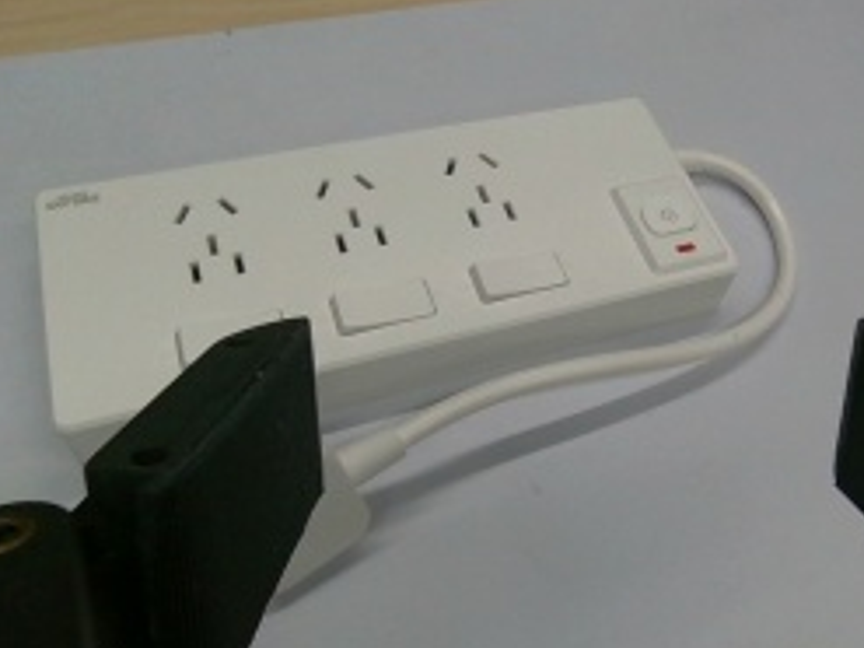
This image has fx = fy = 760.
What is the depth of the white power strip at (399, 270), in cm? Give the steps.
True size ≈ 20.8 cm
Endpoints: (45, 326), (716, 221)
Size in the image = √((716 − 45)² + (326 − 221)²) = 679 px
Distance from the camera = focal length × true size / size in the image = 760 × 20.8 / 679 = 23.3 cm
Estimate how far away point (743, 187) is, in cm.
30.0
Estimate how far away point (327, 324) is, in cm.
22.1
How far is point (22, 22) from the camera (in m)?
0.319
